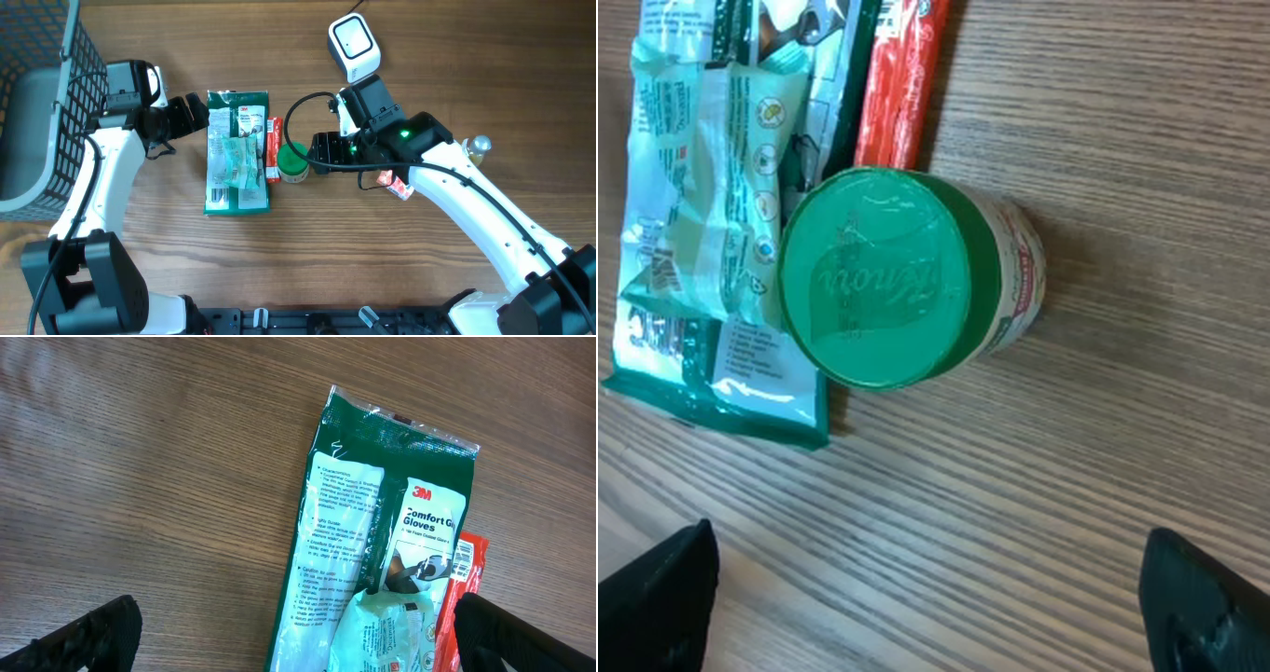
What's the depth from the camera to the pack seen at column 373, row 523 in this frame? Roughly 8.3 inches
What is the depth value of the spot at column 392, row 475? Roughly 8.4 inches
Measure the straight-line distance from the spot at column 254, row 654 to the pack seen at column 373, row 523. Roughly 4.8 inches
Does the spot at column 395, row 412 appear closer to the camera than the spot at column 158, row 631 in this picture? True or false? False
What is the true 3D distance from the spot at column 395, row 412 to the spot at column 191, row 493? Roughly 6.3 inches
